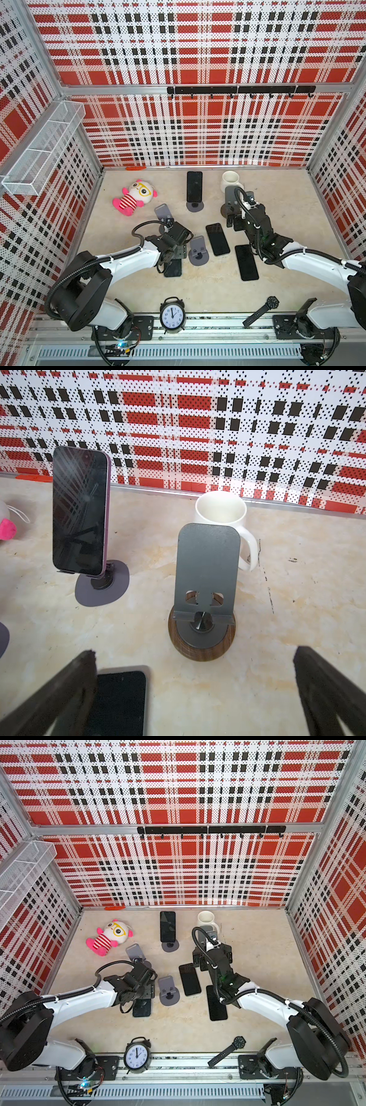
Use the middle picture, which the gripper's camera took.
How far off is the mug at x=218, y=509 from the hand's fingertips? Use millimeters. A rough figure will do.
About 291 mm.

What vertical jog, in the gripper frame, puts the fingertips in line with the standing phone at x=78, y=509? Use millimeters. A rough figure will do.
Up by 13 mm.

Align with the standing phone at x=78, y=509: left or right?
Left.

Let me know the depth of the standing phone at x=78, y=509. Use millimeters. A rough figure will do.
About 257 mm.

